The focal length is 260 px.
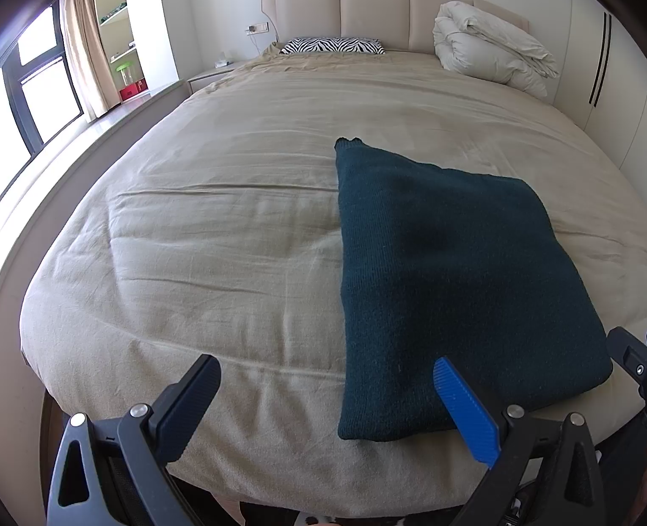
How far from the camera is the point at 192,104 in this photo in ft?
2.009

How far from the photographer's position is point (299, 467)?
0.130m

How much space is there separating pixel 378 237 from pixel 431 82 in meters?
0.869

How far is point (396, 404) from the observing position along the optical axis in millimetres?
124

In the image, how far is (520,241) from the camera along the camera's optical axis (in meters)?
0.184

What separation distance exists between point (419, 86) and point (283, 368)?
0.839 m

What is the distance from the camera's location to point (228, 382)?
6.57 inches

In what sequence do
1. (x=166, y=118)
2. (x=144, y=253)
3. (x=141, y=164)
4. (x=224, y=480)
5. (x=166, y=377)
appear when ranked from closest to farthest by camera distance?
1. (x=224, y=480)
2. (x=166, y=377)
3. (x=144, y=253)
4. (x=141, y=164)
5. (x=166, y=118)

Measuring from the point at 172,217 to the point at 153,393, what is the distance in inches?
8.32

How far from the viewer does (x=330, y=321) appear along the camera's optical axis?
196 mm

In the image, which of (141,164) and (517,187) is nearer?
(517,187)

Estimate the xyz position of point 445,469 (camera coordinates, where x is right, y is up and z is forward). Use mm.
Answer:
(85, -140, 120)

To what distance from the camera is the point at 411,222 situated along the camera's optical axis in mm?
188

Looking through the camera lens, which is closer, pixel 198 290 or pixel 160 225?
pixel 198 290

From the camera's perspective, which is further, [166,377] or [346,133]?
[346,133]

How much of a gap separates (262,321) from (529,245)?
246 millimetres

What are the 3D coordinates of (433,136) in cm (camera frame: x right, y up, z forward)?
(19.2, 22.6, 38.9)

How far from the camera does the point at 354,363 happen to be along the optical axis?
0.142 meters

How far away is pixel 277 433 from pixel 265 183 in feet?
0.888

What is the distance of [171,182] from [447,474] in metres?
0.466

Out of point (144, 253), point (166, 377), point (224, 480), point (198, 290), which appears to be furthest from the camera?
point (144, 253)

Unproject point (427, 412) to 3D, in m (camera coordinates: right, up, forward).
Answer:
(0.059, -0.083, 0.120)

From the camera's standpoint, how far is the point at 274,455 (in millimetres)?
135
